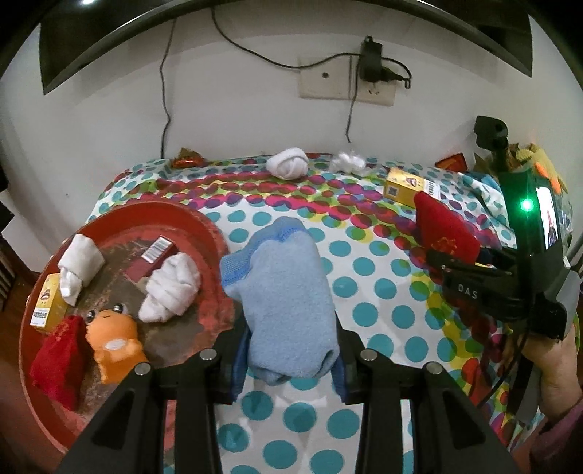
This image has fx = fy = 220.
(1) What's the depth to the orange frog toy at (112, 339)?
Solution: 5.1in.
(2) how far away is the folded light blue sock at (287, 291) from the camera in this shot
Solution: 3.7in.
(3) How long would a straight line from the point at (167, 340) to the round red tray at (215, 237) be?
Solution: 4.2in.
(4) how far between the orange frog toy at (112, 339) and the small red box at (155, 259)
Solution: 3.6in.
